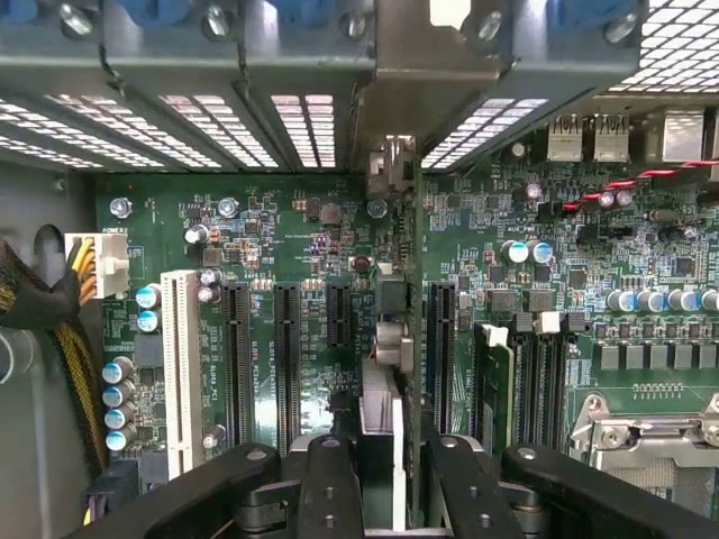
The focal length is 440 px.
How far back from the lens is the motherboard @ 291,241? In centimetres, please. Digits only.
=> 17.6
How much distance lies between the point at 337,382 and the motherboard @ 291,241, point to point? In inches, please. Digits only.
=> 2.4
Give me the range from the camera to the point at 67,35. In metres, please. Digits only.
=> 0.064
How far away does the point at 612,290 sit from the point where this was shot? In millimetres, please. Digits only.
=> 183
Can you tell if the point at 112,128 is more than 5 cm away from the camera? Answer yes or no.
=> yes
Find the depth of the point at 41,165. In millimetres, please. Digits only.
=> 144
